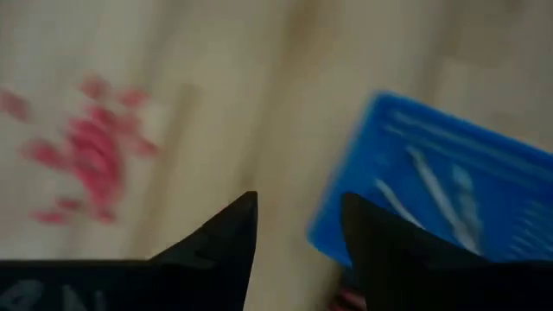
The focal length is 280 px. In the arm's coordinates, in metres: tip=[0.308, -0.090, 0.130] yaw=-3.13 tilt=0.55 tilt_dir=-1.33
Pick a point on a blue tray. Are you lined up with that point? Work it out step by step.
Blue tray: at (507, 168)
Spot straight below the gripper: (312, 208)
Offset right in the picture ~ 0.136 m
Offset up in the picture ~ 0.025 m
Picture right, in the arm's axes = (cos(yaw), sin(yaw)) = (cos(-3.13), sin(-3.13)) = (-1.000, -0.012)
Picture up, in the arm's axes = (-sin(yaw), cos(yaw)) = (0.012, -1.000)
Move = offset right * picture right + offset up * picture up = 0.136 * (-1.000, -0.012) + 0.025 * (0.012, -1.000) = (-0.136, -0.027) m
Target = tip + move = (0.308, -0.090) + (-0.136, -0.027) = (0.172, -0.117) m
Distance to move = sqrt((-0.136)**2 + (-0.027)**2) = 0.139 m
Lined up (within 0.02 m)? 0.139 >= 0.02, so no
